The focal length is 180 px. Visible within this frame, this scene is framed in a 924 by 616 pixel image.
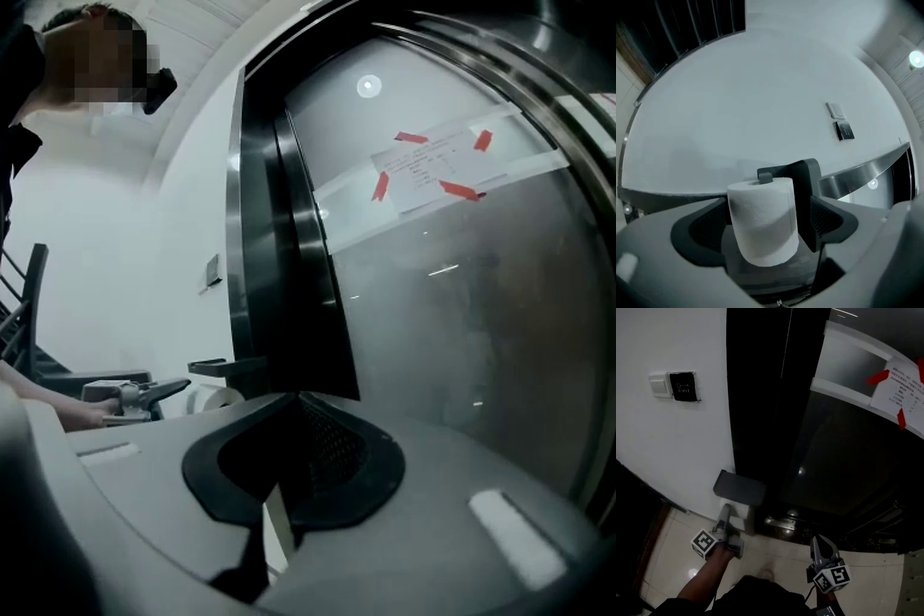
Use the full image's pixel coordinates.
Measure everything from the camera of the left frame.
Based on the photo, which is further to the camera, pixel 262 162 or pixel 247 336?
pixel 262 162

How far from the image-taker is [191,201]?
2.732 ft

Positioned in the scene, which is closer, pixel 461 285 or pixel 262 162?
pixel 461 285

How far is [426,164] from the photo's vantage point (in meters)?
0.341

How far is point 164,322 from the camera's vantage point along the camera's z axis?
1017 mm

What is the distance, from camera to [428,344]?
35.9 cm

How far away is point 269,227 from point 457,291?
49.3cm

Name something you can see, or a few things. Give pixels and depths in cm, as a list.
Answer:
- roll (228, 396): 27.9 cm

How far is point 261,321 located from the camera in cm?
38.4

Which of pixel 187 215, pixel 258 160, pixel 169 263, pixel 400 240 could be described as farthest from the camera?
pixel 169 263

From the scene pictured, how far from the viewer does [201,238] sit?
669mm

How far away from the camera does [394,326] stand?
1.331 feet

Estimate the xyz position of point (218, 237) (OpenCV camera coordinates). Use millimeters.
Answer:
(-310, -245, 564)

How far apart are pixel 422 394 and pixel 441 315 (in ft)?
0.601

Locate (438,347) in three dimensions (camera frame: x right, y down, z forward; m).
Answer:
(0.283, 0.088, 0.346)

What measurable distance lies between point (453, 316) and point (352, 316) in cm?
24.0

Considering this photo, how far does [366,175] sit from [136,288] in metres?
3.253

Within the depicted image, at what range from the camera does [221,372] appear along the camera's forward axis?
25.6 cm
